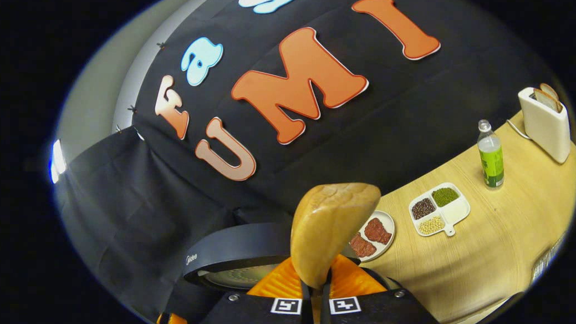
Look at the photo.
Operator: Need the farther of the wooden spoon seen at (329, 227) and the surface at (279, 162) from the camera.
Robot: the surface at (279, 162)
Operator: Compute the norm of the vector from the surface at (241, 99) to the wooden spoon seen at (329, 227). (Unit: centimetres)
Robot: approx. 61.2 cm
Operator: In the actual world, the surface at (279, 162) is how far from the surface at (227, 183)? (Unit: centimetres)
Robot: approx. 40.1 cm
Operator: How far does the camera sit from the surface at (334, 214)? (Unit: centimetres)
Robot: approx. 7.2 cm
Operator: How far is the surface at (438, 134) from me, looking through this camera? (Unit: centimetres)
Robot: approx. 44.0 cm
